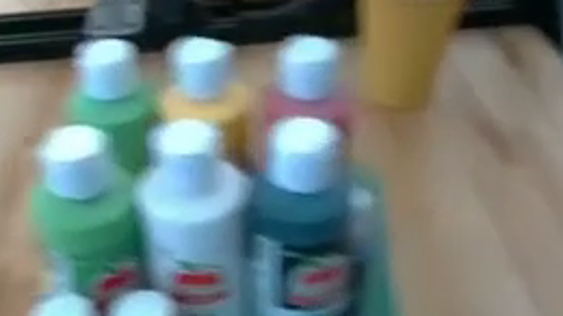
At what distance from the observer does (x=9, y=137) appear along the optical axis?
1.927ft

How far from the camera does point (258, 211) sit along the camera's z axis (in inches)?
12.17

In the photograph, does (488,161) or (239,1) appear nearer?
(488,161)

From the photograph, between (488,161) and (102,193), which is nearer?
(102,193)

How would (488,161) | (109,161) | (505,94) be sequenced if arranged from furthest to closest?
(505,94) > (488,161) > (109,161)

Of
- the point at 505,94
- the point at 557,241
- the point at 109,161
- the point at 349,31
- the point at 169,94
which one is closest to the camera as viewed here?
the point at 109,161

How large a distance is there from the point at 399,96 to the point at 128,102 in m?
0.30

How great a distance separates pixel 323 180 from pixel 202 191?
52 millimetres

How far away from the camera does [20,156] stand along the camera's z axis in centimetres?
56.4

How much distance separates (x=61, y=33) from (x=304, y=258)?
0.48 metres

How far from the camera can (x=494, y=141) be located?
1.915ft

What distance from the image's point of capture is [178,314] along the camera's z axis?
33.0 cm

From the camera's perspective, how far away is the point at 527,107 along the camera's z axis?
62.5cm

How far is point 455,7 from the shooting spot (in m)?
0.57

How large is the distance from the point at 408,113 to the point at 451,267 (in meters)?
0.18

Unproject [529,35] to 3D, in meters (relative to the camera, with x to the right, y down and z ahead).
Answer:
(0.236, -0.115, 0.724)

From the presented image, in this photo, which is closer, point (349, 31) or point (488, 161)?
point (488, 161)

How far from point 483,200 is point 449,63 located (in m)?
0.20

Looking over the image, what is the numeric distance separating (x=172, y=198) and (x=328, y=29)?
449 mm

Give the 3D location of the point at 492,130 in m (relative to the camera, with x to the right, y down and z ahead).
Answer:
(0.168, -0.020, 0.595)

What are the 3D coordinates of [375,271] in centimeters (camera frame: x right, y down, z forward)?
(6.0, 7.5, 46.3)

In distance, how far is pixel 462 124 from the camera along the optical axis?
60.3 cm

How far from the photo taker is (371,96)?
633mm
